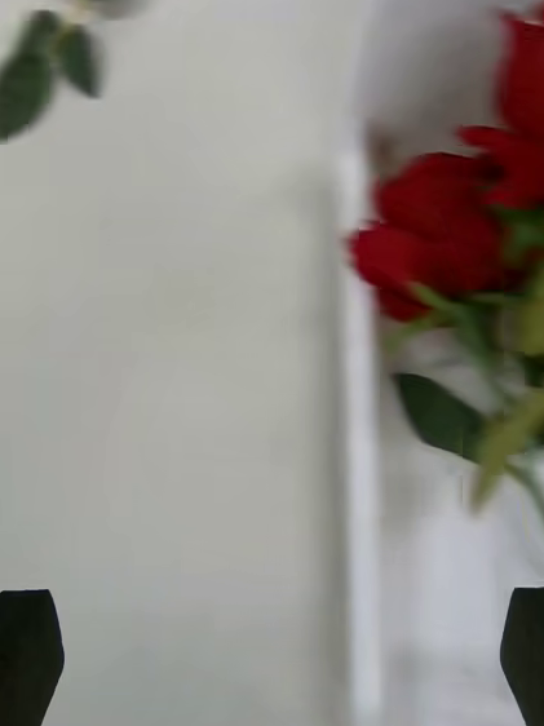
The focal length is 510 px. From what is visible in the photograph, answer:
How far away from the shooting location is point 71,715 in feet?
1.052

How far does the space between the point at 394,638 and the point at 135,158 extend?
1.092 feet

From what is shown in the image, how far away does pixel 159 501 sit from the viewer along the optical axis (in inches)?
12.38

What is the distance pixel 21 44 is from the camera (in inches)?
14.94

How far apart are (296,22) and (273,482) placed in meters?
0.285

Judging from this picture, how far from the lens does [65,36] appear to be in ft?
1.189

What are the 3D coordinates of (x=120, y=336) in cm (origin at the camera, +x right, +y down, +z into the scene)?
(-9.9, -1.8, 33.3)

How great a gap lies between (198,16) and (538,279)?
28.7 cm

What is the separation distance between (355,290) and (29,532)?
0.271m

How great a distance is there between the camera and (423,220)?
213 mm

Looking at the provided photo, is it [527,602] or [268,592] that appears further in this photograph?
[268,592]

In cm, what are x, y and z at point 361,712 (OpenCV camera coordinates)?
(4.0, 15.9, 23.1)

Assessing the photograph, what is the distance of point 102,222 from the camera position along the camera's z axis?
1.133 feet

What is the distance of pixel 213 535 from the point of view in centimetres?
30.2

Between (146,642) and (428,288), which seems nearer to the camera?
(428,288)

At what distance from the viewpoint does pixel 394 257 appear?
0.219 metres

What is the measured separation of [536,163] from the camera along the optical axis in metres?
0.190

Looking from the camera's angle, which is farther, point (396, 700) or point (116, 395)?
point (116, 395)

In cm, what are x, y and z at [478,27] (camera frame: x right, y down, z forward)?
(8.3, -13.5, 19.9)

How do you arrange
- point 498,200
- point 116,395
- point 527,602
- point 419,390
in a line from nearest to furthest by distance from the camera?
point 527,602 < point 498,200 < point 419,390 < point 116,395

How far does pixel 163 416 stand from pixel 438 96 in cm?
23.2

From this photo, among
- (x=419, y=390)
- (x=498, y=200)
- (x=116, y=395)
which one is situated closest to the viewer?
(x=498, y=200)

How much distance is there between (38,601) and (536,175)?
0.209 m
